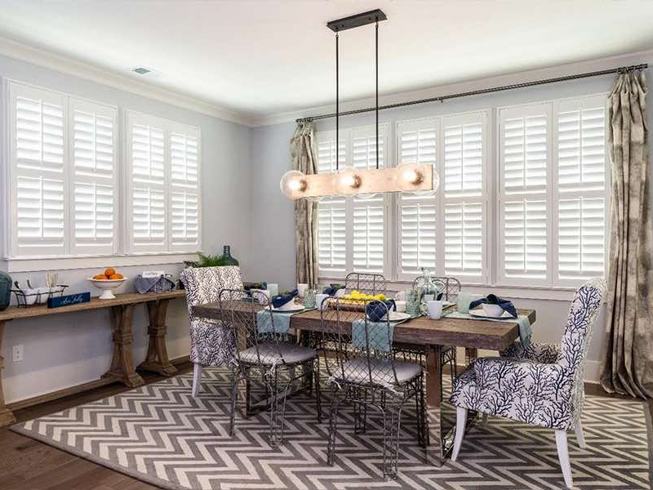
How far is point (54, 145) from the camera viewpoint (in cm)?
407

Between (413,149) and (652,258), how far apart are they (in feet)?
7.48

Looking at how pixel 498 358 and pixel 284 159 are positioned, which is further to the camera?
pixel 284 159

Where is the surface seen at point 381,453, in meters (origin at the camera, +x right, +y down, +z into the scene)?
(0.33, 1.24, 3.02)

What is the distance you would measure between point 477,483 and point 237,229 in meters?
4.10

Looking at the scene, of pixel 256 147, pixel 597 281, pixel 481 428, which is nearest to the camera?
pixel 597 281

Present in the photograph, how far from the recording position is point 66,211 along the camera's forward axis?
164 inches

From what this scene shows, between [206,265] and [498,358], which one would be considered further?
[206,265]

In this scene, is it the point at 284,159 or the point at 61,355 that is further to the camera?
the point at 284,159

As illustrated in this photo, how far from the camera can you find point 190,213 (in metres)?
5.36

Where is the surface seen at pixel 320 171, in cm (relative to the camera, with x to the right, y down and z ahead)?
(-7, -82, 566)

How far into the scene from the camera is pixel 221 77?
462cm

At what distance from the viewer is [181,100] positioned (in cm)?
522

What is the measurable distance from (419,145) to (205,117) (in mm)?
2350

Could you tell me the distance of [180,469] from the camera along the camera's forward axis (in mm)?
2784

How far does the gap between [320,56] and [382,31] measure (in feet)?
2.18

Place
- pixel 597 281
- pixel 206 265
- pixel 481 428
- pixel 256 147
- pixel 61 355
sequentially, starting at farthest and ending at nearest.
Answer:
pixel 256 147, pixel 206 265, pixel 61 355, pixel 481 428, pixel 597 281

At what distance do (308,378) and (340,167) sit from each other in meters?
2.38

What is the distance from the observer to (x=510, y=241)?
183 inches

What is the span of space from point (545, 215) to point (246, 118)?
139 inches

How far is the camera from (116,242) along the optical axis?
4.58 metres

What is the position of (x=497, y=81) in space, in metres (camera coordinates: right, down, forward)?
(1.58, -1.51, 4.70)

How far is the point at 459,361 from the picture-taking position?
198 inches
